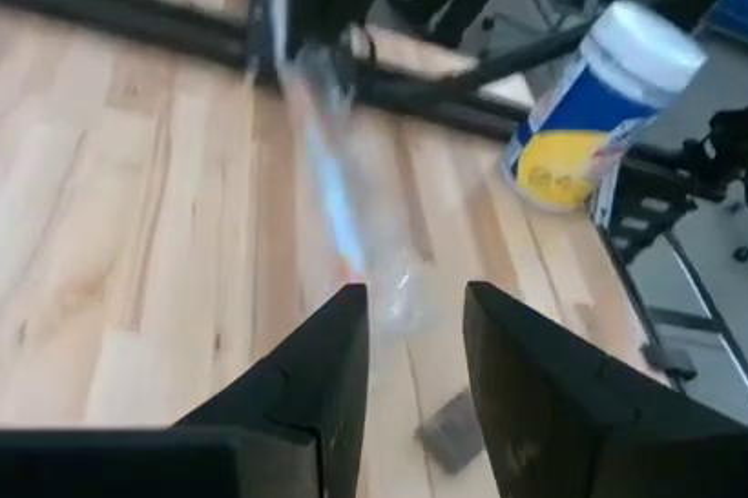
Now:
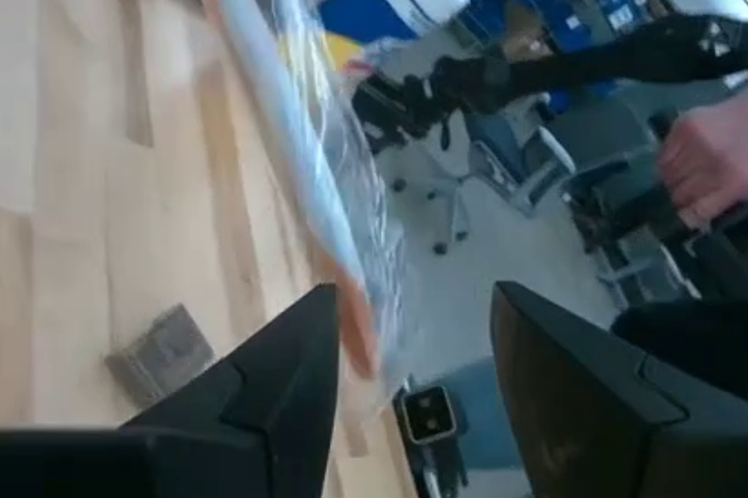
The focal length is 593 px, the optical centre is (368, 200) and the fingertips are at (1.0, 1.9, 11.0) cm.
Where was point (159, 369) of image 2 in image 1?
[459, 439]
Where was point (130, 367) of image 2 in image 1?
[434, 437]
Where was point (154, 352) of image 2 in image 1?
[452, 426]
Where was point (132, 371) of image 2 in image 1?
[436, 440]
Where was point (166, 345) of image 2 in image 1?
[460, 419]
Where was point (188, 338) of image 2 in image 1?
[477, 412]
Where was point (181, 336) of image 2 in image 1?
[468, 412]
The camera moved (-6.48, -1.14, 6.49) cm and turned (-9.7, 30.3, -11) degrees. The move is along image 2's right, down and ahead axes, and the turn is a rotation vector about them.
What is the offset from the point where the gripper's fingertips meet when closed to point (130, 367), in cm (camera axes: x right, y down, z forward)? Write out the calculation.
Match in image 1: (434, 437)
Lens distortion: small
Corrected for the turn = (434, 437) rotated by (9.7, -30.3, 11) degrees = (70, 320)
Parallax in x = 70 - 130 = -60 px
Pixels from centre = 70 - 368 = -298 px
Depth = (focal length × move right - pixels from centre × move ahead) / parallax = (593 × (-6.48) - (-298) × 6.49) / (-60) = (-3842.64 - (-1934.02)) / (-60) = -1908.62 / (-60) = 31.8 cm
Right of the camera = (x - centre x) × depth / focal length = (130 - 368) × 31.8 / 593 = -12.8 cm
Down from the camera = (y - centre y) × depth / focal length = (367 - 200) × 31.8 / 593 = 9.0 cm
Offset = (right, down, depth) - fingertips = (-12.8, 9.0, 31.8) - (1.0, 1.9, 11.0) = (-13.8, 7.1, 20.8) cm
Would closing now pinch that exact spot? no
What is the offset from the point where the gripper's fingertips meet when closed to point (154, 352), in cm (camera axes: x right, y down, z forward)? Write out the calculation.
Match in image 1: (452, 426)
Lens distortion: small
Corrected for the turn = (452, 426) rotated by (9.7, -30.3, 11) degrees = (92, 310)
Parallax in x = 92 - 154 = -62 px
Pixels from centre = 92 - 368 = -276 px
Depth = (focal length × move right - pixels from centre × move ahead) / parallax = (593 × (-6.48) - (-276) × 6.49) / (-62) = (-3842.64 - (-1791.24)) / (-62) = -2051.4 / (-62) = 33.1 cm
Right of the camera = (x - centre x) × depth / focal length = (154 - 368) × 33.1 / 593 = -11.9 cm
Down from the camera = (y - centre y) × depth / focal length = (352 - 200) × 33.1 / 593 = 8.5 cm
Offset = (right, down, depth) - fingertips = (-11.9, 8.5, 33.1) - (1.0, 1.9, 11.0) = (-12.9, 6.6, 22.1) cm
Would closing now pinch that exact spot? no
